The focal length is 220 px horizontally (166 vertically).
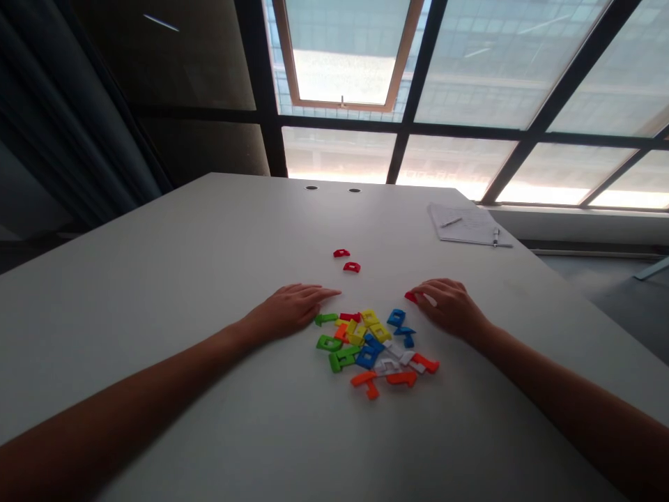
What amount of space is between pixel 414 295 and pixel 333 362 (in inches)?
8.35

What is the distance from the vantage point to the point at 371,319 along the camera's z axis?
382 mm

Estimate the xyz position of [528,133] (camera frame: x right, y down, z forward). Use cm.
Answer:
(120.7, -97.1, 127.5)

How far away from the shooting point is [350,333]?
0.367 metres

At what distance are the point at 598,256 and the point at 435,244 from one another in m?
2.310

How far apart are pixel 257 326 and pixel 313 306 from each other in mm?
96

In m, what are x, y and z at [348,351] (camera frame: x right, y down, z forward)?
(0.022, 0.203, 0.332)

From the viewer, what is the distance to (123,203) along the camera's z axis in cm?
157.3

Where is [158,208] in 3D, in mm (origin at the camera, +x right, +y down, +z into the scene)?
(-646, -210, 844)

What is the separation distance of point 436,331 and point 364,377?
156 mm

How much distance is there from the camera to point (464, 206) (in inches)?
33.96

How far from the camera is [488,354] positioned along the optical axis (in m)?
0.322

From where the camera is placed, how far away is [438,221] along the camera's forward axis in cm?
73.1

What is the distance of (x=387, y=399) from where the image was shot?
29.1 centimetres

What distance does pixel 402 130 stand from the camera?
127.2 centimetres

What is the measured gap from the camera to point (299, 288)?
41.6 cm

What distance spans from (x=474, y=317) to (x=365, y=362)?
7.63 inches
